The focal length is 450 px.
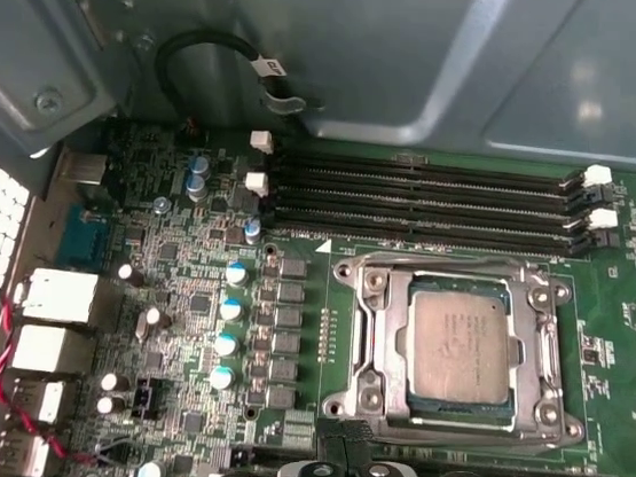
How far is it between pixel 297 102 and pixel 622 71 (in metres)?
0.12

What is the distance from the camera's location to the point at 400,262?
19.2 cm

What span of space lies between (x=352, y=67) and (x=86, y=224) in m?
0.13

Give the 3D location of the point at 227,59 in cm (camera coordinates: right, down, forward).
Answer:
(-3.4, -6.8, 17.1)

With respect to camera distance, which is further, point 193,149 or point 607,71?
point 193,149

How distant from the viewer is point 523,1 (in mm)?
138

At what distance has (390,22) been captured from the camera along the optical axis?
15.3 cm

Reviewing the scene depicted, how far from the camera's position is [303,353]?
18.2cm

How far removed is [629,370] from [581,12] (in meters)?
0.14

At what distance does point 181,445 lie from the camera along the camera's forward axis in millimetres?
168

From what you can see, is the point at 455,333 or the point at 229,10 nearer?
the point at 229,10

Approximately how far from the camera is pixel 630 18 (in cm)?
14.1

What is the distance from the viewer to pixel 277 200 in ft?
0.65

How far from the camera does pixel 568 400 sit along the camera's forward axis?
18.2cm

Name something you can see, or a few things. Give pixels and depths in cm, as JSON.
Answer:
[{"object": "cpu", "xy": [461, 344], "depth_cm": 17.9}, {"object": "cover", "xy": [548, 362], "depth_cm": 18.0}]

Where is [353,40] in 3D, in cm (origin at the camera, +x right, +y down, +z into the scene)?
(1.3, -7.0, 16.2)

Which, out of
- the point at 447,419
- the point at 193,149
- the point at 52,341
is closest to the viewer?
the point at 52,341

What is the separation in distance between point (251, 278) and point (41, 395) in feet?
0.29
